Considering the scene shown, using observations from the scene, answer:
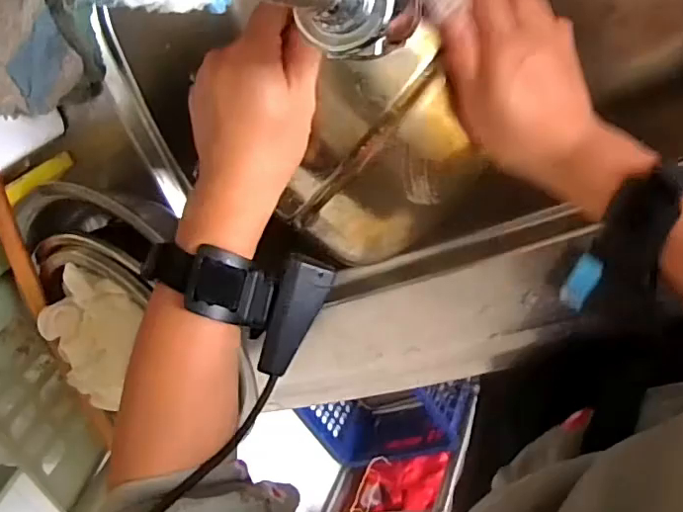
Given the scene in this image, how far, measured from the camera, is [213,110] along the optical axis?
0.316 m

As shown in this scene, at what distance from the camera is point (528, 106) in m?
0.308

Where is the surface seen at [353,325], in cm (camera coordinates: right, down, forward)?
(0.9, 5.9, 52.3)

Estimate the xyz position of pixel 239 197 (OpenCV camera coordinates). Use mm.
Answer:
(-53, -29, 312)

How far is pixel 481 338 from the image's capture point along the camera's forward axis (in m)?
0.474

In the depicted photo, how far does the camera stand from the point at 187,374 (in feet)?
1.014

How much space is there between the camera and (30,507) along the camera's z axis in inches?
29.98

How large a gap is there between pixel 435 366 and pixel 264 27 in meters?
0.313

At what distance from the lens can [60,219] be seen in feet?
1.775

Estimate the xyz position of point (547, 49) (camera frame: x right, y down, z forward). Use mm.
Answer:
(117, -120, 324)

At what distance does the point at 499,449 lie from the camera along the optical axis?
1.367 ft

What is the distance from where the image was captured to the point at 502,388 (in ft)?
1.532

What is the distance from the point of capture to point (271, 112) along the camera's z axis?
0.309 metres
